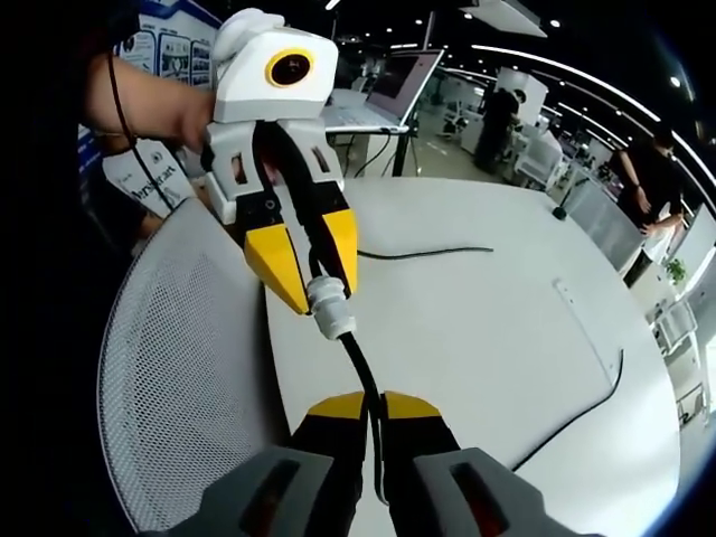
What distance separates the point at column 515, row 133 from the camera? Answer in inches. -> approximately 98.2 inches
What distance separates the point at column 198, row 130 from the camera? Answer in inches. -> approximately 4.3 inches
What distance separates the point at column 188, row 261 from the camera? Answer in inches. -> approximately 8.3 inches
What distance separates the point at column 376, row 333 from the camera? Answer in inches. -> approximately 12.0 inches
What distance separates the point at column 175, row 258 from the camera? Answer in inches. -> approximately 7.5 inches
